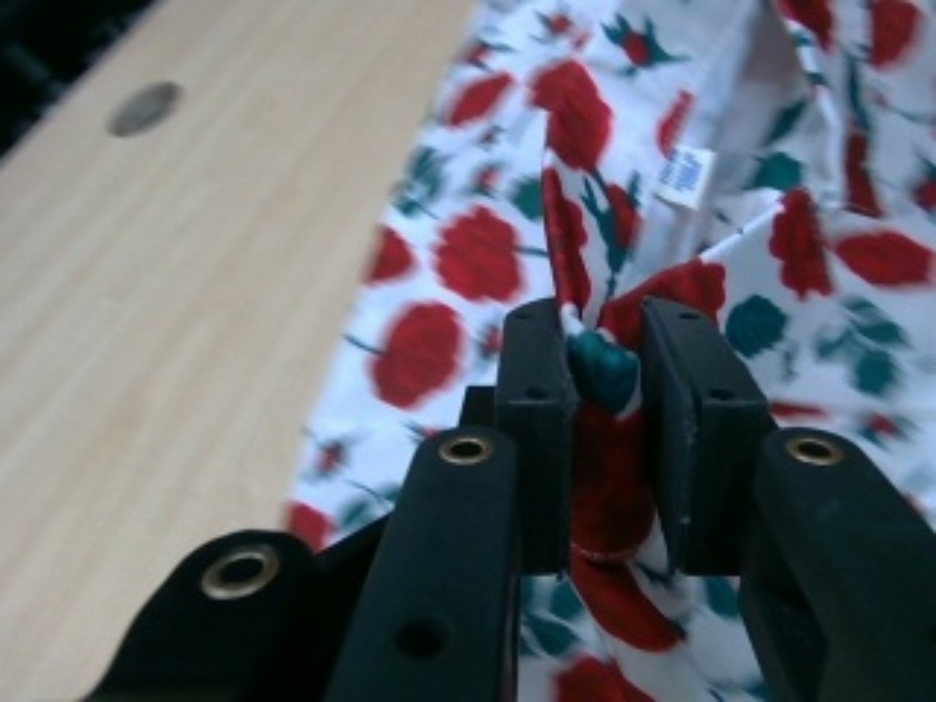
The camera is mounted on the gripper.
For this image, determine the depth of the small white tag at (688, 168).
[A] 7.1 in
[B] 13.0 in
[A] 7.1 in
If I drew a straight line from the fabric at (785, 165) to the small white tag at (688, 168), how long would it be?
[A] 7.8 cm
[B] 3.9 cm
[B] 3.9 cm
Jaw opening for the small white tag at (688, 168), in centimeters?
1.3 cm
